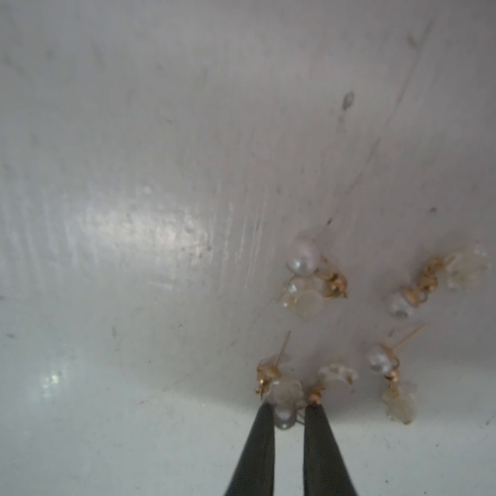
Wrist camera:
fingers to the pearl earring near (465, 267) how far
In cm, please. 7.1 centimetres
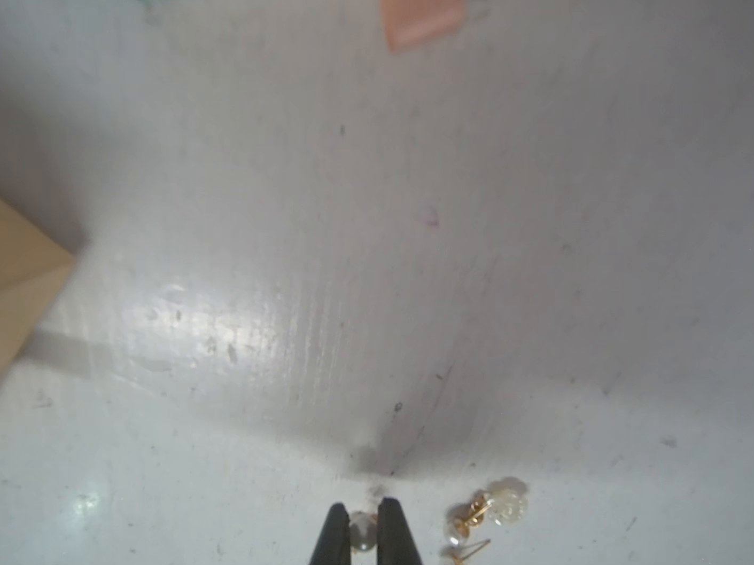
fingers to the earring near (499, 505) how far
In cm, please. 4.8 centimetres
